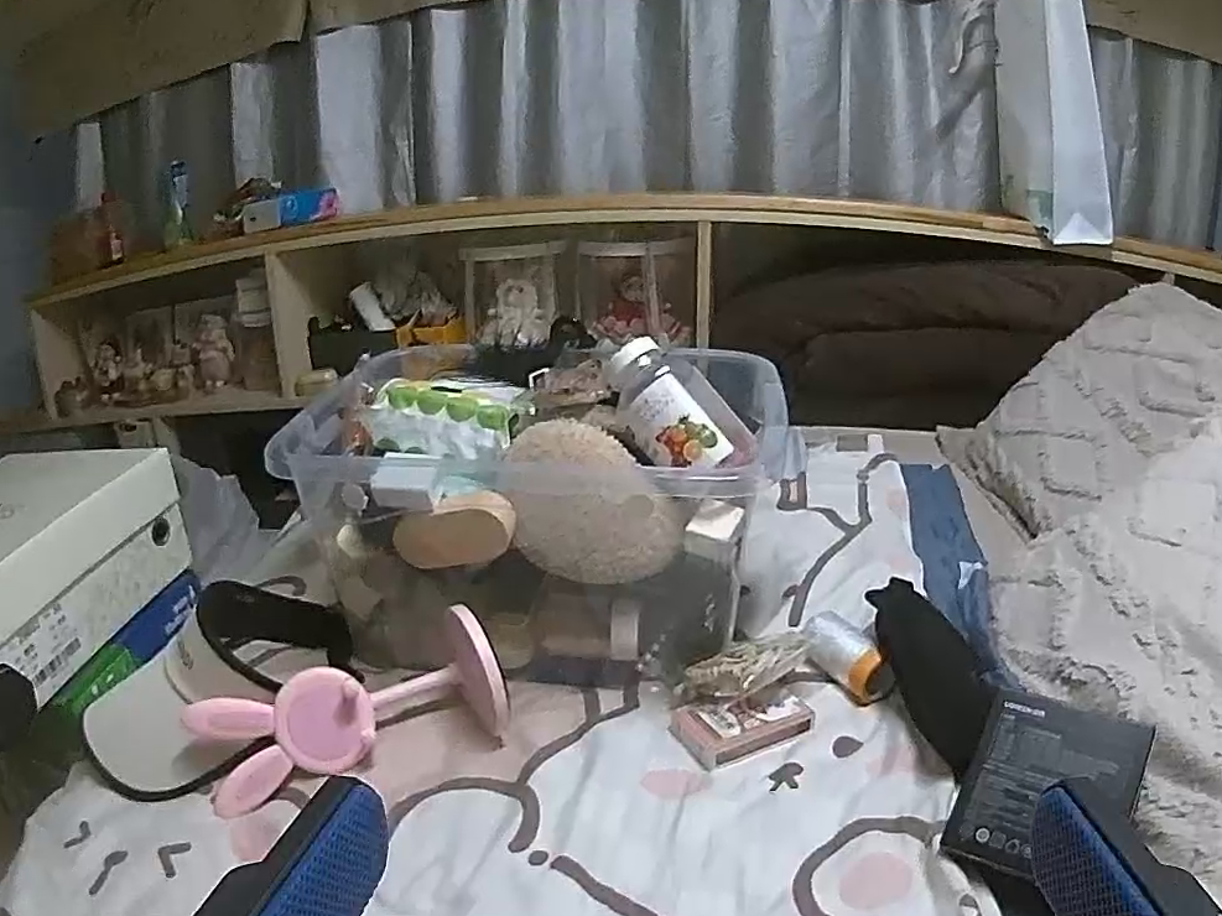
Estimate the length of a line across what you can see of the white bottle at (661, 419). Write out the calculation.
Physical size ≈ 6.5 cm
Edge pixels: (634, 442), (706, 383)
Apparent size = √((706 - 634)² + (442 - 383)²) = 93 px
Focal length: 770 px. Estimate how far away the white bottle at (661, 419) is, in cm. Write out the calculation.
Depth = focal length · physical size / apparent size = 770 · 6.5 / 93 = 53.8 cm
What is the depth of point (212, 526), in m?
1.081
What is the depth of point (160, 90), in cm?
106.7
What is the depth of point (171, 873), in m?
0.365
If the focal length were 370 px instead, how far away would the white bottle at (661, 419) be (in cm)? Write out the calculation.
Depth = focal length · physical size / apparent size = 370 · 6.5 / 93 = 25.9 cm
